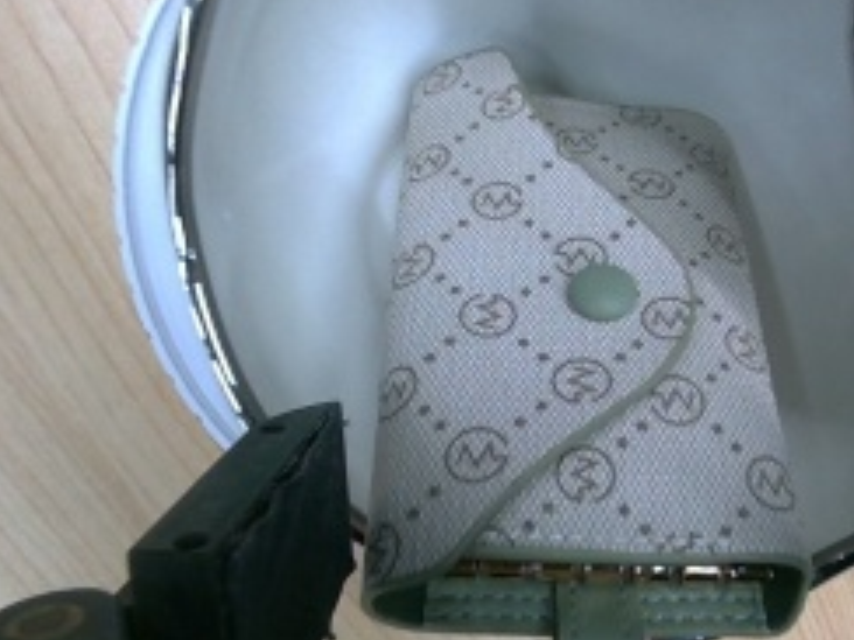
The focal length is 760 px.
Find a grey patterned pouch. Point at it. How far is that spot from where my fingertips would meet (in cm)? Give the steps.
Where the fingertips would meet: at (601, 446), depth ~ 11.2 cm
Grey patterned pouch: at (586, 522), depth ~ 8.8 cm
Forward = object depth - fingertip depth = 8.8 - 11.2 = -2.4 cm
Right of the fingertips ~ -0.4 cm
Down from the fingertips ~ 0.7 cm
Total distance = sqrt(forward**2 + right**2 + down**2) = sqrt((-2.4)**2 + (-0.4)**2 + 0.7**2) = 2.5 cm
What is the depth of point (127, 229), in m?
0.154
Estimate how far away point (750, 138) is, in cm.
13.4
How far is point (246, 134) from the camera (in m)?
0.119
